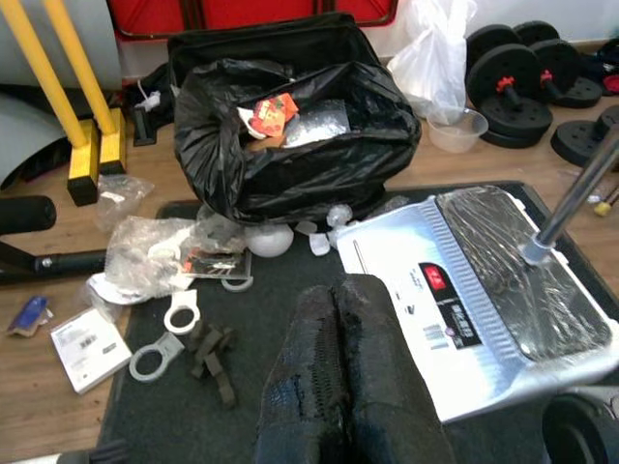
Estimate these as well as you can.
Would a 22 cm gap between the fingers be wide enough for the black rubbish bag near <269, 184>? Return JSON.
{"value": false}
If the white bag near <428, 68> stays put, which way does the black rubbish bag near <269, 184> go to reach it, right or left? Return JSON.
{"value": "right"}
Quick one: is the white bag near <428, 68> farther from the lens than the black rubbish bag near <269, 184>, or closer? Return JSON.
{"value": "farther"}
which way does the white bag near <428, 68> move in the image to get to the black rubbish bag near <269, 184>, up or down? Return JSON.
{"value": "down"}
